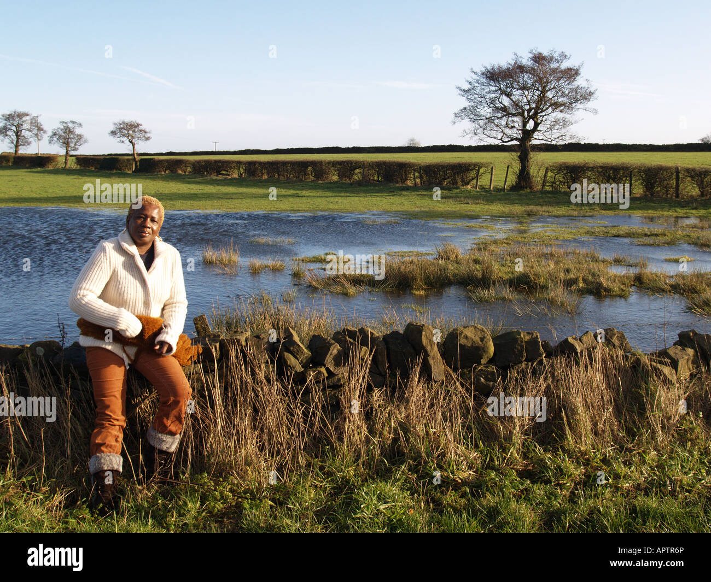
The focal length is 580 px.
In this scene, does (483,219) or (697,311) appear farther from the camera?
(483,219)

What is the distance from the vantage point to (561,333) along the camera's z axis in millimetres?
8328

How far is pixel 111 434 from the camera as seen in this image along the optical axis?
3.88 meters

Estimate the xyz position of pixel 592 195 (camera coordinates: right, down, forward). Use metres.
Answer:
(13.08, -5.26, 32.22)

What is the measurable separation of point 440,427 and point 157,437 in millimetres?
2132

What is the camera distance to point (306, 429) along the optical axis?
4.46m

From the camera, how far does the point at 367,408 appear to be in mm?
4930

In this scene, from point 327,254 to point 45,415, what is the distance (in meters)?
11.2

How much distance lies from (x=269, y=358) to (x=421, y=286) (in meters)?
6.98

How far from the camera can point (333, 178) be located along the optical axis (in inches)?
1657

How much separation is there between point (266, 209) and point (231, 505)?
24.7 metres

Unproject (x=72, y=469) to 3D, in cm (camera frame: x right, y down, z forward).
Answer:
(-202, 128, 417)

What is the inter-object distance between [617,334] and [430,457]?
9.13 feet

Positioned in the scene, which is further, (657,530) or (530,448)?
(530,448)

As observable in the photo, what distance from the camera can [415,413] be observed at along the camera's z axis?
466 centimetres

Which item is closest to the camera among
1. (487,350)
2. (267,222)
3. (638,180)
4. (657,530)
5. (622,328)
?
(657,530)

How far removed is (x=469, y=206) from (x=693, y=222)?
9.82m

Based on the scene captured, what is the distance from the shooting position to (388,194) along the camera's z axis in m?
33.9

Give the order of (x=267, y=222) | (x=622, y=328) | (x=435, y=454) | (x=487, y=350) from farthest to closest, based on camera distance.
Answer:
(x=267, y=222), (x=622, y=328), (x=487, y=350), (x=435, y=454)

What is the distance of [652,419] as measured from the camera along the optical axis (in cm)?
473

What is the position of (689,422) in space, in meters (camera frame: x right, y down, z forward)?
(2.83, 1.12, 4.95)

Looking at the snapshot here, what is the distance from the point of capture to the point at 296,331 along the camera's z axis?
22.1 feet

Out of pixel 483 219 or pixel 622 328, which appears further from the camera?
pixel 483 219
